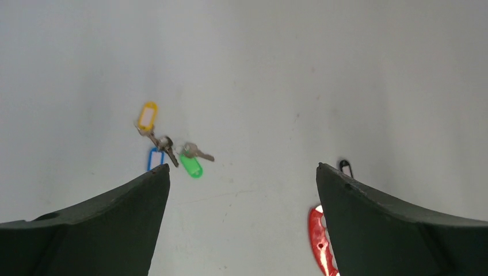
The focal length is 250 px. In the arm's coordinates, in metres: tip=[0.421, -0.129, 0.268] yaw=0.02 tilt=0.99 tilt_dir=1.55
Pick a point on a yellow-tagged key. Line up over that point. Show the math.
Yellow-tagged key: at (149, 109)
Spot straight below the gripper: (235, 168)
Error right in the picture: about -0.138 m
Error up in the picture: about 0.097 m
Picture right, in the arm's axes = (cos(yaw), sin(yaw)) = (cos(0.02), sin(0.02)) = (1.000, 0.020)
Picture up, in the arm's axes = (-sin(yaw), cos(yaw)) = (-0.020, 1.000)
Move = error right * picture right + error up * picture up = -0.138 * (1.000, 0.020) + 0.097 * (-0.020, 1.000) = (-0.140, 0.094) m
New position = tip + move = (0.421, -0.129) + (-0.140, 0.094) = (0.281, -0.035) m
Distance to move = sqrt((-0.140)^2 + 0.094^2) = 0.169 m
Lined up to begin with (within 0.02 m)? 0.169 >= 0.02, so no
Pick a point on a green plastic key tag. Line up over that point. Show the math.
Green plastic key tag: at (190, 163)
Spot straight below the gripper: (235, 168)
Error right in the picture: about -0.071 m
Error up in the picture: about 0.009 m
Picture right, in the arm's axes = (cos(yaw), sin(yaw)) = (cos(0.02), sin(0.02)) = (1.000, 0.020)
Picture up, in the arm's axes = (-sin(yaw), cos(yaw)) = (-0.020, 1.000)
Move = error right * picture right + error up * picture up = -0.071 * (1.000, 0.020) + 0.009 * (-0.020, 1.000) = (-0.071, 0.008) m
New position = tip + move = (0.421, -0.129) + (-0.071, 0.008) = (0.350, -0.121) m
Distance to move = sqrt((-0.071)^2 + 0.008^2) = 0.071 m
Lined up to begin with (within 0.02 m)? 0.071 >= 0.02, so no
